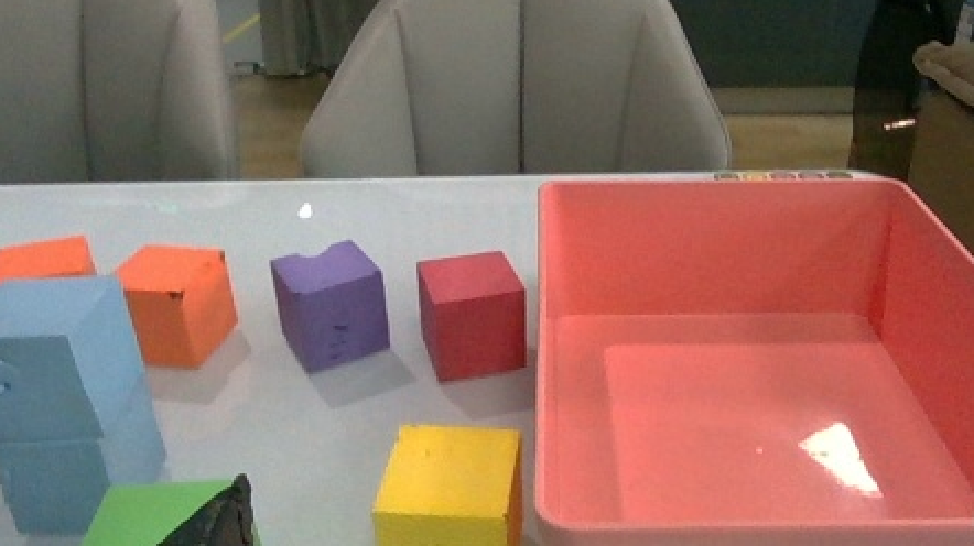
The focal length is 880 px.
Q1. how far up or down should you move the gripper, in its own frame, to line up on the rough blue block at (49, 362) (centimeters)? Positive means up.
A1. -15.7

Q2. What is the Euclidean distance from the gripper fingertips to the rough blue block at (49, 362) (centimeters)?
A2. 37.5

